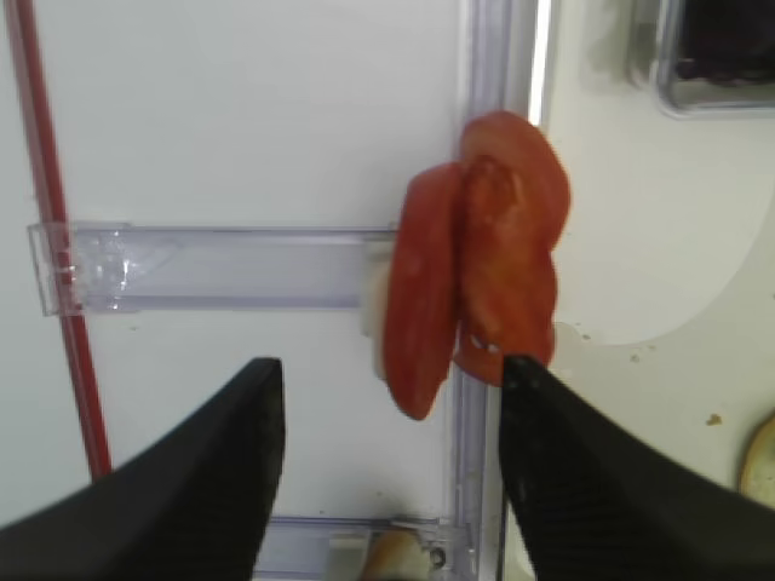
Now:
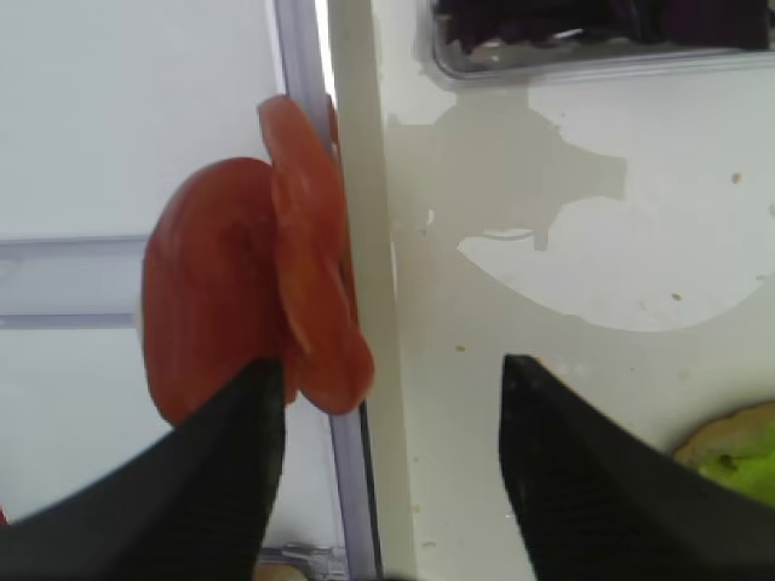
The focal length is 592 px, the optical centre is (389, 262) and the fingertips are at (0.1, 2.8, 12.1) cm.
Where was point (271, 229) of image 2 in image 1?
[461, 226]
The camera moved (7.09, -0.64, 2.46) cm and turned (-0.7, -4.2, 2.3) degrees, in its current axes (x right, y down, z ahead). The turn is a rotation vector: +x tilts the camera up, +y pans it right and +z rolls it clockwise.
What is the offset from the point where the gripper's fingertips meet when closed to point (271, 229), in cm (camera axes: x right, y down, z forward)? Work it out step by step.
In image 1: (461, 226)
Lens distortion: small
Corrected for the turn = (461, 226) rotated by (0.7, 4.2, -2.3) degrees = (504, 214)
Shift in x = 504 - 271 = 233 px
Pixels from centre = 504 - 389 = 115 px
Depth = (focal length * move right - pixels from centre * move ahead) / shift = (592 * 7.09 - 115 * 2.46) / 233 = (4197.28 - 282.9) / 233 = 3914.38 / 233 = 16.8 cm
Right of the camera = (x - centre x) * depth / focal length = (271 - 389) * 16.8 / 592 = -3.3 cm
Down from the camera = (y - centre y) * depth / focal length = (229 - 262) * 16.8 / 592 = -0.9 cm
From the fingertips = (right, down, depth) - fingertips = (-3.3, -0.9, 16.8) - (0.1, 2.8, 12.1) = (-3.4, -3.7, 4.7) cm
Between the fingers? no
